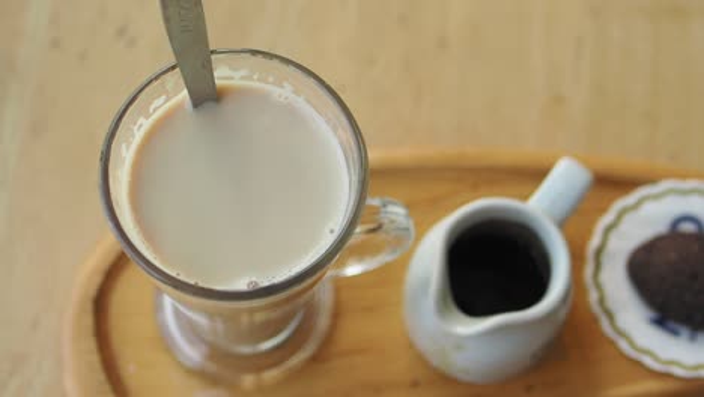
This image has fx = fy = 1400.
The width across the milky tea in glass works out to 91 mm.
The dark coffee in pitcher at <497, 268> has a depth from the camera of 480 mm.
distance from the glass base of mug at <250, 363> to the glass mug at <277, 306> is roughly 54 mm
To fit around the white ceramic pitcher at <501, 330>, the fingers should spread 54 mm.
The width of the glass mug at <277, 306> is 96 mm.
In reality, the dark coffee in pitcher at <497, 268> is 34 mm wide.
